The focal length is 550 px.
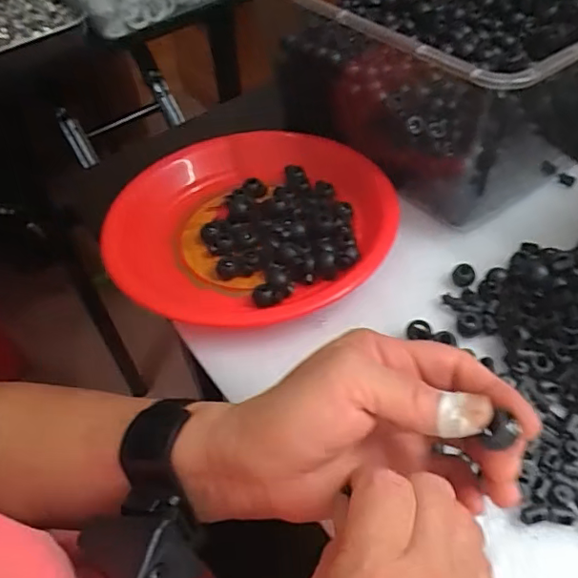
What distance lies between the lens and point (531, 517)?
0.295 meters

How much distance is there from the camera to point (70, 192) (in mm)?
830

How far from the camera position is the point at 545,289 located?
37.0cm

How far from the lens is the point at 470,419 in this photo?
22.8 cm

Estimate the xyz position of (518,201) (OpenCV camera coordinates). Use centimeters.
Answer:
(19.2, -7.3, 46.1)

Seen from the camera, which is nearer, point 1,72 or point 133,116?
point 1,72

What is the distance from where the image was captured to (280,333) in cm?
36.6

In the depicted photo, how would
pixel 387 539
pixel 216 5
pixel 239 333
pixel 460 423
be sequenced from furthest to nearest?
pixel 216 5 > pixel 239 333 > pixel 460 423 > pixel 387 539

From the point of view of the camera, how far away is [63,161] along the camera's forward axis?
81.3 cm

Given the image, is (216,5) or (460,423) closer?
(460,423)

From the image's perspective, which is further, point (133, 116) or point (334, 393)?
point (133, 116)

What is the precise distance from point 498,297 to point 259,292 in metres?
0.168

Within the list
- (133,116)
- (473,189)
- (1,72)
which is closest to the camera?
(473,189)

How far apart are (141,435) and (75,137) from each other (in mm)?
643

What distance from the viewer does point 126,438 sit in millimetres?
289

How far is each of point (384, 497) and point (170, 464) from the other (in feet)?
0.372

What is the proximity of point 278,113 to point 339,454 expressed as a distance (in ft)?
1.357

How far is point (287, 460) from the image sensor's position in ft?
0.793

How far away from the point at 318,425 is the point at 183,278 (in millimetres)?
218

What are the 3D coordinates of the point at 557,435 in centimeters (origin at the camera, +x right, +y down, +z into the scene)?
(15.6, 8.5, 31.9)

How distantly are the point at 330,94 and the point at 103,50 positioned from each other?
36.0 cm

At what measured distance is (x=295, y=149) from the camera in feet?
1.653

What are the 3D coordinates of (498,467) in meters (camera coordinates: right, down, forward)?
(0.090, 0.077, 0.237)
